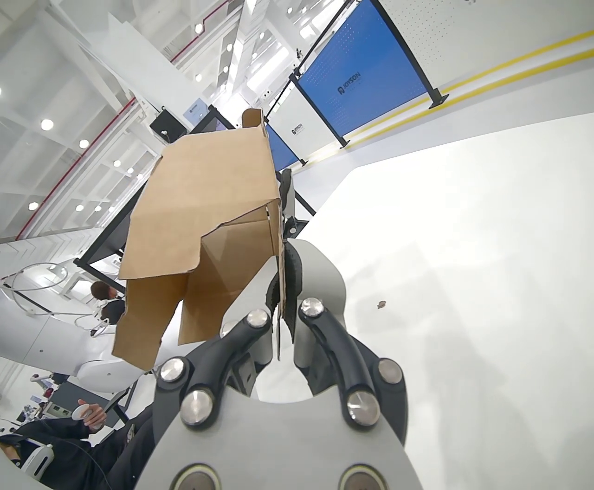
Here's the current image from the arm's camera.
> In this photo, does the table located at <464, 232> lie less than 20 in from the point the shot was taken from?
yes
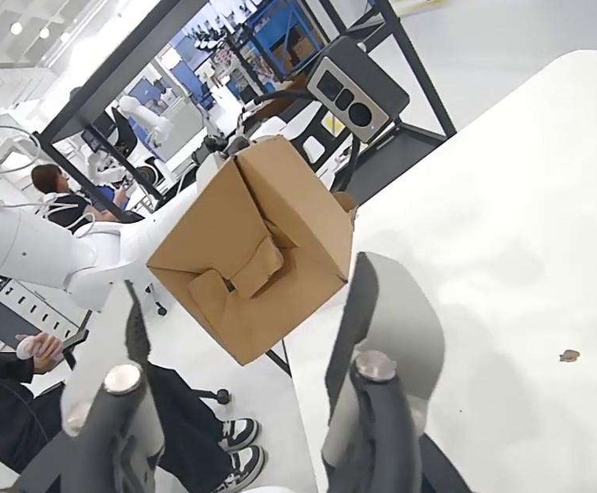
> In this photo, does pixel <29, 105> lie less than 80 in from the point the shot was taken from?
no
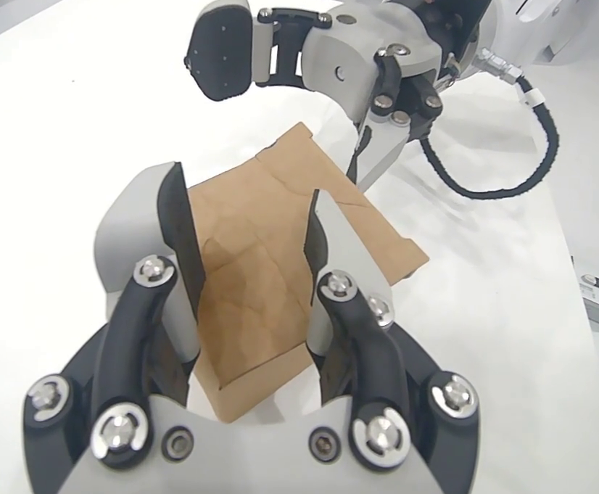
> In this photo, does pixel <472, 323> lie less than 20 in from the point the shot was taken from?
yes
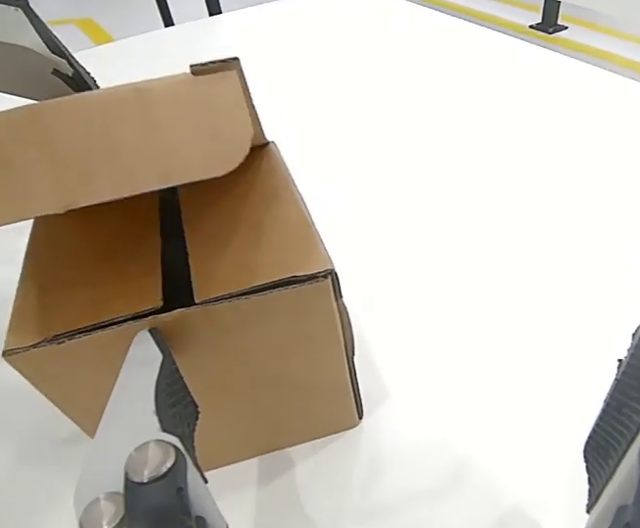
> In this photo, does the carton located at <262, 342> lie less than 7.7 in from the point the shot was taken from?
yes
